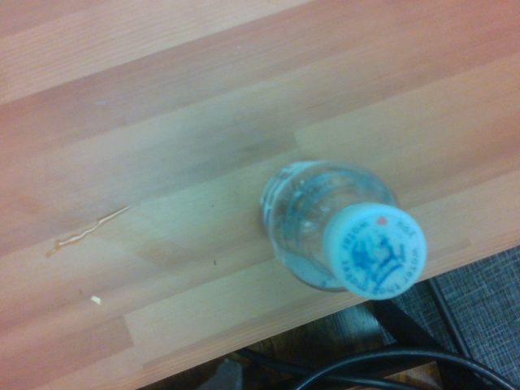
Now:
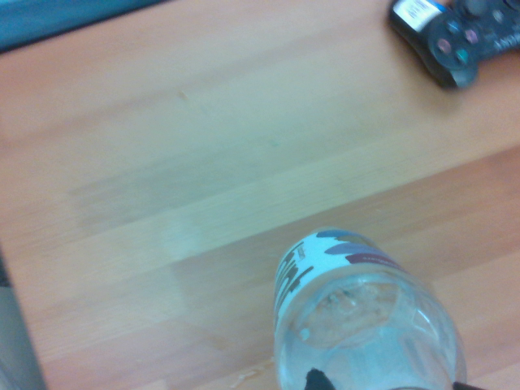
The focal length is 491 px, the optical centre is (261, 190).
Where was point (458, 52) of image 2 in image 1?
out of view
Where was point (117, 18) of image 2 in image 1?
out of view
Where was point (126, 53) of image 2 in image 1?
out of view
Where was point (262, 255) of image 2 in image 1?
[92, 103]
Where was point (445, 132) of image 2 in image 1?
out of view
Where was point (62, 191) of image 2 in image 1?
out of view
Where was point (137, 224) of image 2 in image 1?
out of view
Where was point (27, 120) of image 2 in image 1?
out of view
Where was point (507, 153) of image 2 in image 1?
out of view
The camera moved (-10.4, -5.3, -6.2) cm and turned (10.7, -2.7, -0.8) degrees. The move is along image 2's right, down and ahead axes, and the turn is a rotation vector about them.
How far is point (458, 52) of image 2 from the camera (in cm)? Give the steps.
Match in image 1: out of view, so can't triangulate
Depth ≈ 42.0 cm
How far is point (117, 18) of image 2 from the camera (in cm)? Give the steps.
Match in image 1: out of view, so can't triangulate
Depth ≈ 45.0 cm
